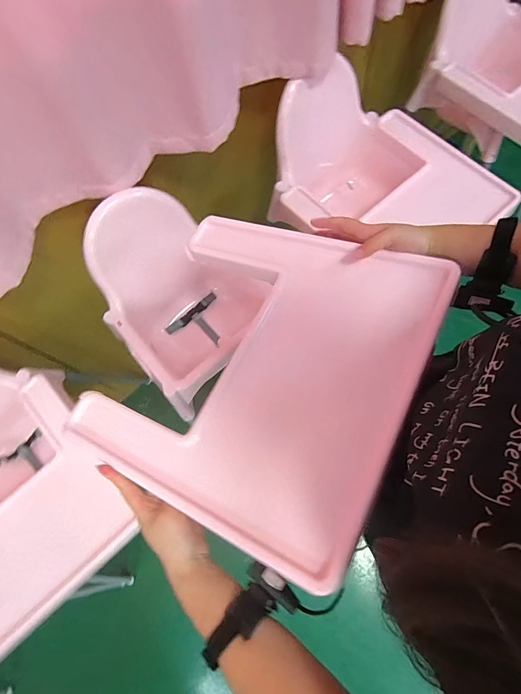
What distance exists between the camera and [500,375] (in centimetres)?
24.0

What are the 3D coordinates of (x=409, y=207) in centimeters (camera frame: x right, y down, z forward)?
(38.6, -35.4, 92.5)

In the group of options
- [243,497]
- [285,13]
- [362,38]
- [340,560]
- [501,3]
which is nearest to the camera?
[340,560]

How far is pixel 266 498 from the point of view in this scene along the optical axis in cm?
39.0

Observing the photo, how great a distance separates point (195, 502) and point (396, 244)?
40.4 cm

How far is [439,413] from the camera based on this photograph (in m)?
0.315

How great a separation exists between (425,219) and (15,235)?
92.1 centimetres

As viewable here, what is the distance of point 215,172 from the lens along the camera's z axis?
100.4cm

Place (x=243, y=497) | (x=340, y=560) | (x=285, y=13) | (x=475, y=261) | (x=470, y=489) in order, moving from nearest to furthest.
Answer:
(x=470, y=489) < (x=340, y=560) < (x=243, y=497) < (x=475, y=261) < (x=285, y=13)

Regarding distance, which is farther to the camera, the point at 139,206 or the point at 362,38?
the point at 362,38

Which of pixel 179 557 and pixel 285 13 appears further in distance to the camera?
pixel 285 13

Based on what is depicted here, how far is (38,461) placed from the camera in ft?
3.076

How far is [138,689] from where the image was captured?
5.136ft

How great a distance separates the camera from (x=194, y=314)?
1024 mm

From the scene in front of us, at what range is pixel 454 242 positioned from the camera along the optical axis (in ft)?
1.515

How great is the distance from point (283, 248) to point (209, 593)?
46.3 cm

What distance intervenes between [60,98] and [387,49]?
1.126m

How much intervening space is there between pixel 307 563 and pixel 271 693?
0.116 m

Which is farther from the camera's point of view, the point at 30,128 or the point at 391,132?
the point at 391,132

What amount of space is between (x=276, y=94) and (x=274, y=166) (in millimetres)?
201

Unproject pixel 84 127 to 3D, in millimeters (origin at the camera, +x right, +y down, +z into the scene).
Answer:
(-296, -369, 647)

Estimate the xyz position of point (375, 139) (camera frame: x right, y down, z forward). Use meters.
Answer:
(0.316, -0.558, 0.999)

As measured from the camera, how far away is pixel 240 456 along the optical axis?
0.428 metres
